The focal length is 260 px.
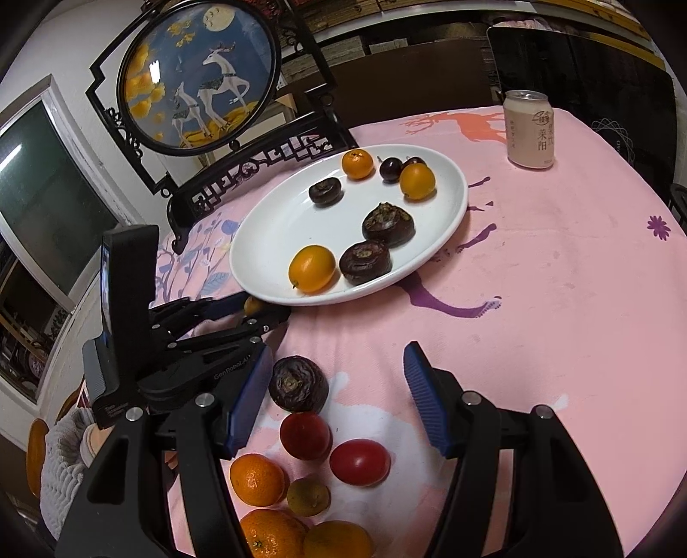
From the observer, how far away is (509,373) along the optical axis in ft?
0.42

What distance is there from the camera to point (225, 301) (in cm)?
22.7

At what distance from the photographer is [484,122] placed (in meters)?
0.34

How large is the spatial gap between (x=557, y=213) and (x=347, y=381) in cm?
23.7

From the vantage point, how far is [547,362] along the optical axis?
4.69 inches

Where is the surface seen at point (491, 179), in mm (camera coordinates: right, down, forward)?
(166, -111, 241)

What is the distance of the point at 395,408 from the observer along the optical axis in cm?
14.4

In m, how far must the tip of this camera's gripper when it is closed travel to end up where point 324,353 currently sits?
0.06

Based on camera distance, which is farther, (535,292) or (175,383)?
(535,292)

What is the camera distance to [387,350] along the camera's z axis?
172 mm

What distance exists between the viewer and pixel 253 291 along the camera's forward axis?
0.21 metres

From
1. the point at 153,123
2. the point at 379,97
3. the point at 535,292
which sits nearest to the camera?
the point at 535,292

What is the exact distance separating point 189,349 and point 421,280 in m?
0.17

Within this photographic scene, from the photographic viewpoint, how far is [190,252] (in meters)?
0.41

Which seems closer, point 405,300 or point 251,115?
point 405,300

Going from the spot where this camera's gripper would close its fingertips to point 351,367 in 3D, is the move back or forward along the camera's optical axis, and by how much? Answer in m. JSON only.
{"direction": "forward", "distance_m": 0.044}

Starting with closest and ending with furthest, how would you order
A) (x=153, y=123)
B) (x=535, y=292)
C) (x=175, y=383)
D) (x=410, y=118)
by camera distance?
(x=175, y=383) < (x=535, y=292) < (x=153, y=123) < (x=410, y=118)

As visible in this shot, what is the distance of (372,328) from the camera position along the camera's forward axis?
187 mm

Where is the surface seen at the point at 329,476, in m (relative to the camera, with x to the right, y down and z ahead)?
(-0.006, 0.119, 0.128)

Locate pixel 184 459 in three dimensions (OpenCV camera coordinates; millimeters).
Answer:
(-40, 47, 48)

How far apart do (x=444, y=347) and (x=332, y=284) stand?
4.12 inches

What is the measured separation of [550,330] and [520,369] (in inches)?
1.39

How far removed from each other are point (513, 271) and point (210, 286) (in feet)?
1.04

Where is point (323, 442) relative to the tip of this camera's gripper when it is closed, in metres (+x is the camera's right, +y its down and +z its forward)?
(-0.011, 0.057, 0.003)

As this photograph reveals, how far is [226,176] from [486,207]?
43.2cm

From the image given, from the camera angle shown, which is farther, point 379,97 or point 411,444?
point 379,97

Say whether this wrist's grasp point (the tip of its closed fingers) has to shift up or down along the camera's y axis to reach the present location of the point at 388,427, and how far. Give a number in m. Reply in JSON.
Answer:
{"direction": "down", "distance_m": 0.051}
